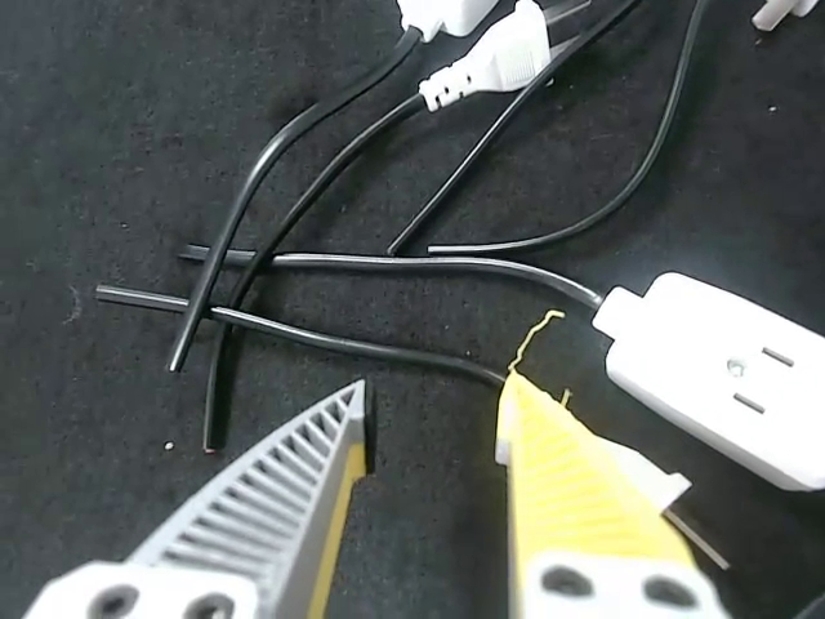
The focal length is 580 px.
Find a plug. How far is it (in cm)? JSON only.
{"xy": [726, 368], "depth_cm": 12.9}
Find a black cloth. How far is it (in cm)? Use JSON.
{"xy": [142, 103], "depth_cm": 21.4}
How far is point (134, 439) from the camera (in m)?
0.176
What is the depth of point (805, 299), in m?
0.148
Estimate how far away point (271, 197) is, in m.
0.190
